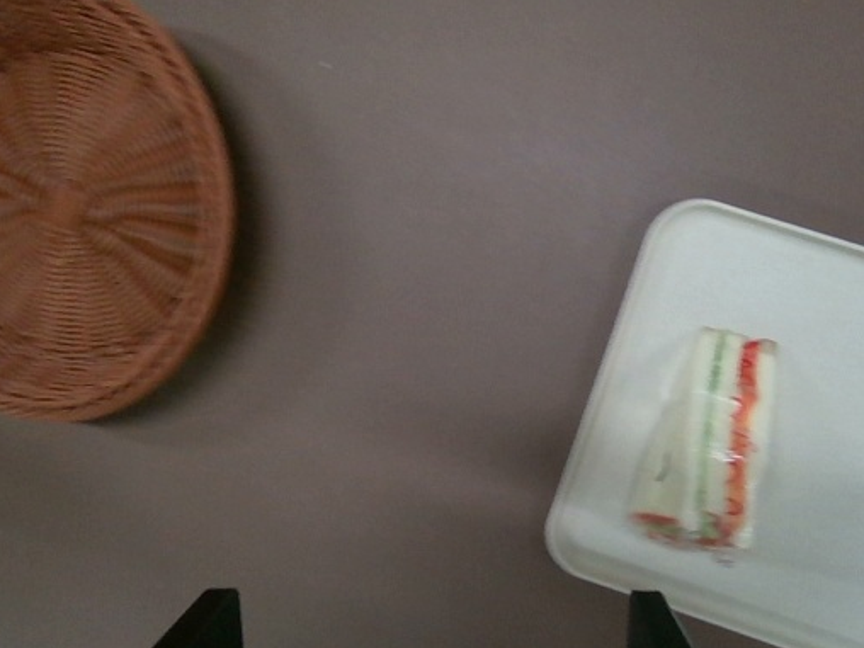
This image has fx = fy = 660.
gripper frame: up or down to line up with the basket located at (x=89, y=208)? Up
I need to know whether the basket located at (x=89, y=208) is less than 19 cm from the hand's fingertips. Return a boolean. False
